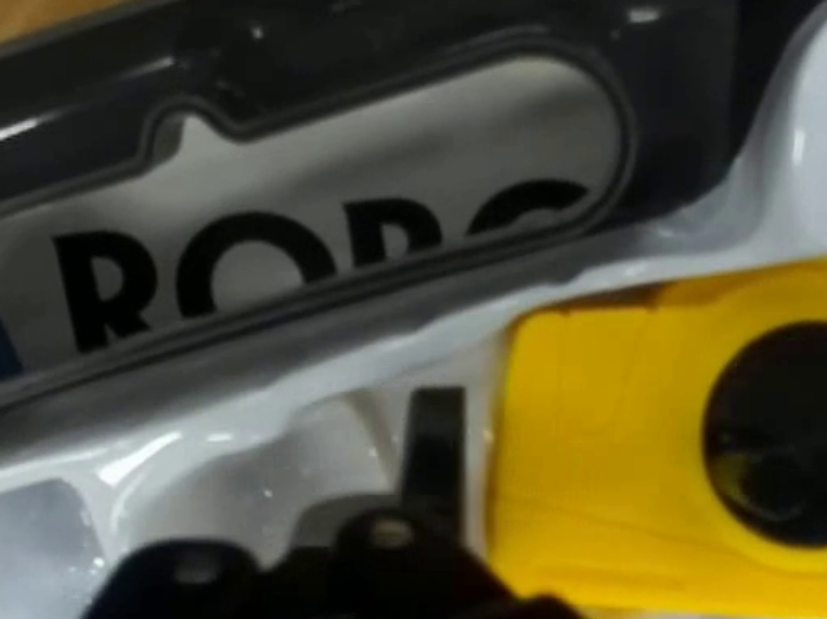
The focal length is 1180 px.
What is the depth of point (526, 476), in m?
0.163
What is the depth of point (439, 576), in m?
0.113
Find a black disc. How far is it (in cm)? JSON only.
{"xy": [816, 416], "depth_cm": 16.0}
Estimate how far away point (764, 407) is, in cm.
16.0
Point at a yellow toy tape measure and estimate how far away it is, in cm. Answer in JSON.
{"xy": [731, 452], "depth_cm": 16.1}
